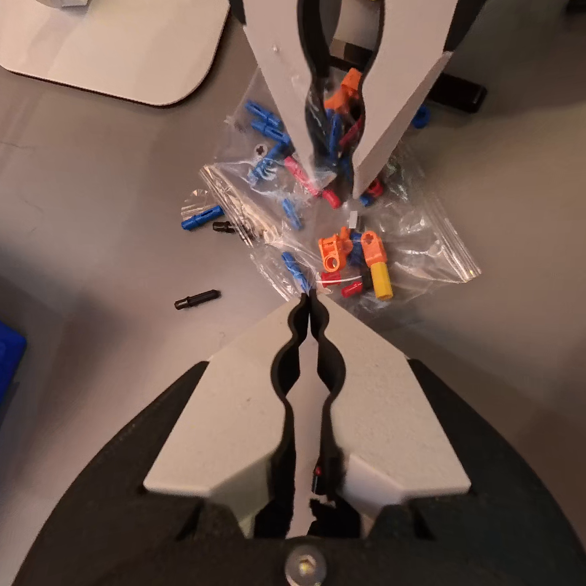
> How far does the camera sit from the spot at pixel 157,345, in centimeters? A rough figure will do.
Looks like 19 cm.
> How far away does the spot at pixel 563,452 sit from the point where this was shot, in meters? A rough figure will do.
Around 0.13 m.
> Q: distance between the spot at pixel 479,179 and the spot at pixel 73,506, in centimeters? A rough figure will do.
Around 18 cm, point to point.
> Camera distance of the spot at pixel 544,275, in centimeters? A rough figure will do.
Approximately 14 cm.
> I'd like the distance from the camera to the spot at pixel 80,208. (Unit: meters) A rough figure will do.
About 0.22 m.
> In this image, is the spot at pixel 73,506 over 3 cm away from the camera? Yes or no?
yes
